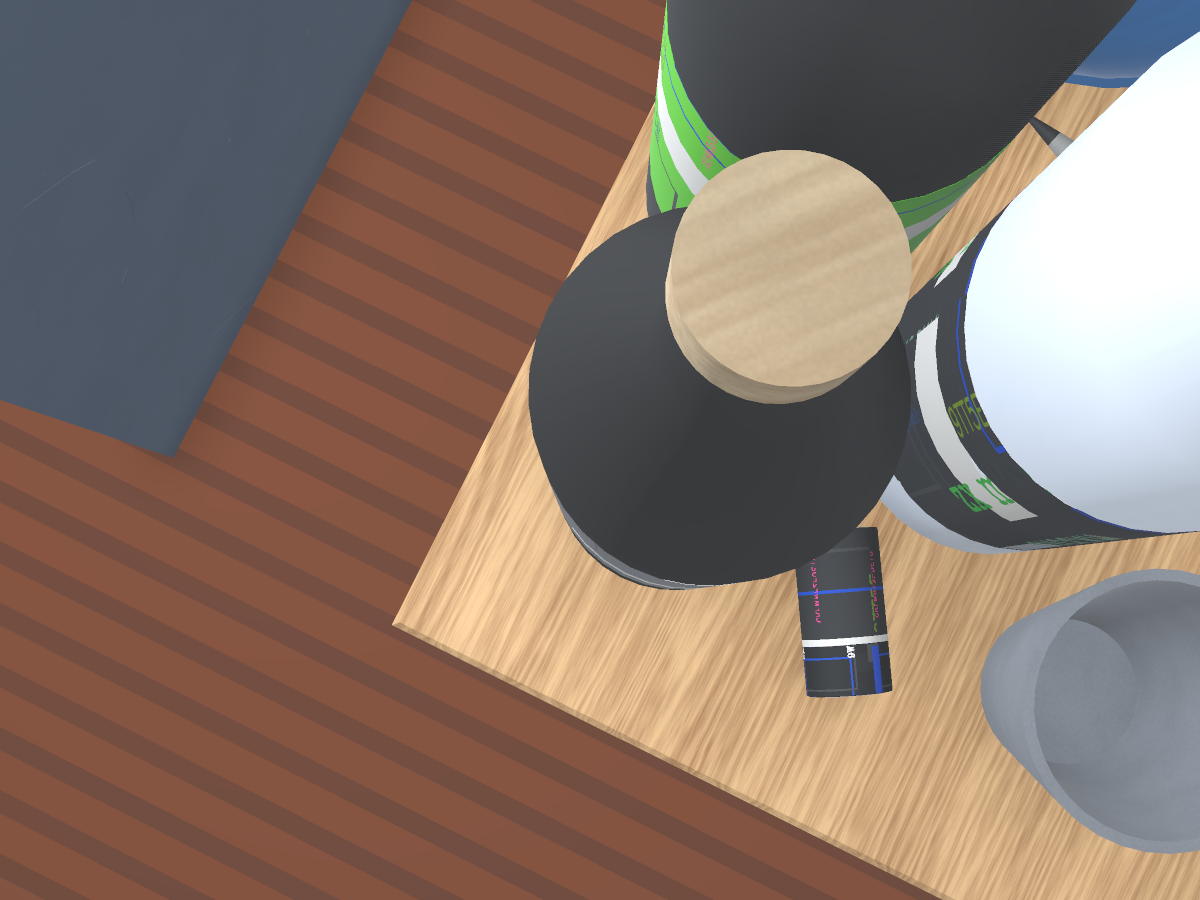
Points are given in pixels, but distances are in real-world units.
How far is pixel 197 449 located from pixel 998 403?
929 mm

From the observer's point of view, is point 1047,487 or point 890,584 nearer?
point 1047,487

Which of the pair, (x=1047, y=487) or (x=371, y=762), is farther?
(x=371, y=762)

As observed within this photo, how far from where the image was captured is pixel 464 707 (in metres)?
1.152

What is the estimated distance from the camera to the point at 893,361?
295mm

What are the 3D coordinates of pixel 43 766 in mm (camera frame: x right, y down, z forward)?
(-411, 234, 1147)

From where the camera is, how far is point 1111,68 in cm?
48.0

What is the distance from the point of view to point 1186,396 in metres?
0.251

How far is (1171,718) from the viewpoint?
0.458m

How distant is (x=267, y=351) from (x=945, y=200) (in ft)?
2.890

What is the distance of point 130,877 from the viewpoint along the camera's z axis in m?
1.140

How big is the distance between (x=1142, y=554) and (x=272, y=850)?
2.671ft

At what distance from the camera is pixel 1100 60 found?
48.5 cm

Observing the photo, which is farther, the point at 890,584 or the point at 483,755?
the point at 483,755

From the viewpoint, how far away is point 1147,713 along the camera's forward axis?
47.3 centimetres

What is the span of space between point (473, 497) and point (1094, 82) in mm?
229

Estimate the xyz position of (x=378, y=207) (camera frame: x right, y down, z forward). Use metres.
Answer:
(-0.170, -0.186, 1.188)
